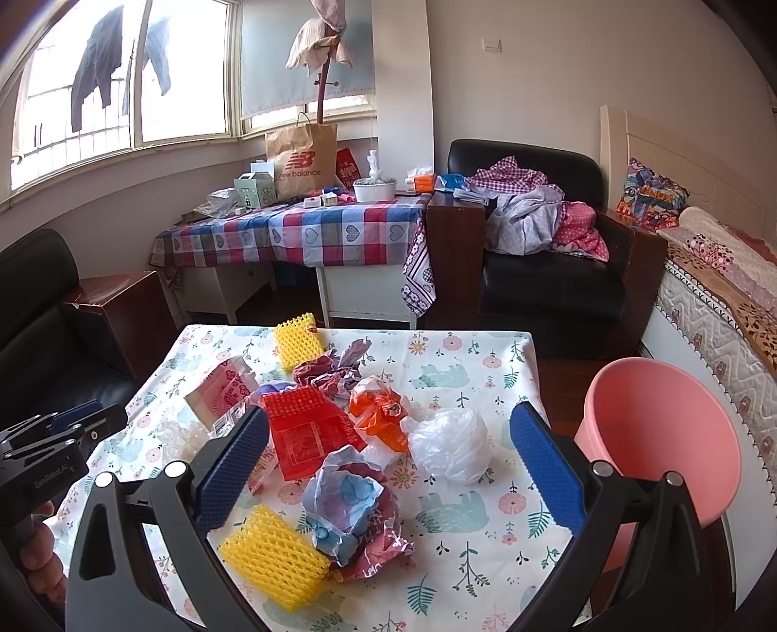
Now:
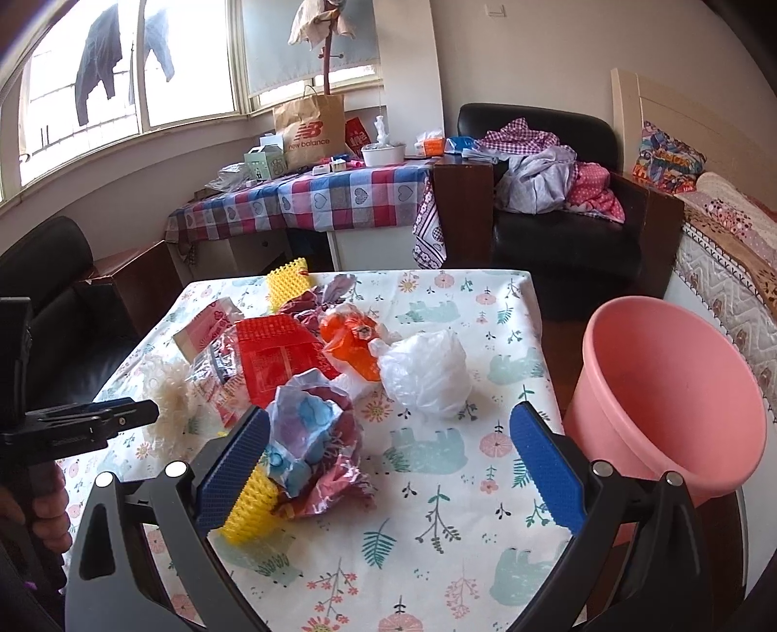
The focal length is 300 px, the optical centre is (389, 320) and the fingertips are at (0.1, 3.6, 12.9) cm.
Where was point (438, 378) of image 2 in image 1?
[466, 453]
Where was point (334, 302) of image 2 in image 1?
[350, 366]
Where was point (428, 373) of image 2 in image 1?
[457, 450]
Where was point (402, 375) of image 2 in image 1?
[434, 451]
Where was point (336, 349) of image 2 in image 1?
[370, 428]
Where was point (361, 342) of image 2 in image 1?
[390, 419]
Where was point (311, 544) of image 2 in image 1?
[361, 601]
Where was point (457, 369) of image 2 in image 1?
[481, 444]
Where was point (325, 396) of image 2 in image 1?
[363, 473]
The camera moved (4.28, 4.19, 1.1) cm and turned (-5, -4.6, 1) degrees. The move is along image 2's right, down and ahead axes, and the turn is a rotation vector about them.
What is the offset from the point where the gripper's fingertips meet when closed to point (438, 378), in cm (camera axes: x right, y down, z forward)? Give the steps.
In image 1: (466, 453)
Lens distortion: too large to triangulate
Depth by eye ≈ 19.3 cm
Right of the camera = (x − centre x) × depth ÷ focal length = (438 − 389) × 19.3 ÷ 300 = 3.2 cm
Down from the camera = (y − centre y) × depth ÷ focal length = (378 − 320) × 19.3 ÷ 300 = 3.7 cm
Offset = (right, down, depth) − fingertips = (3.2, 3.7, 19.3) − (0.1, 3.6, 12.9) = (3.1, 0.1, 6.4) cm
Would closing now pinch that exact spot? no
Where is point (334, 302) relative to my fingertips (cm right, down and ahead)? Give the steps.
In image 1: (350, 366)
Lens distortion: small
With the camera's turn undone = (350, 366) rotated by (5, 4.6, -1) degrees = (375, 340)
Parallax in x = 375 − 334 = 41 px
Pixels from centre = 375 − 389 = -14 px
Depth = (focal length × move right − pixels from centre × move ahead) ÷ parallax = (300 × 4.28 − (-14) × 1.1) ÷ 41 = (1284 − (-15.4)) ÷ 41 = 1299.4 ÷ 41 = 31.7 cm
Right of the camera = (x − centre x) × depth ÷ focal length = (334 − 389) × 31.7 ÷ 300 = -5.8 cm
Down from the camera = (y − centre y) × depth ÷ focal length = (302 − 320) × 31.7 ÷ 300 = -1.9 cm
Offset = (right, down, depth) − fingertips = (-5.8, -1.9, 31.7) − (0.1, 3.6, 12.9) = (-5.9, -5.5, 18.8) cm
Would closing now pinch that exact spot? no
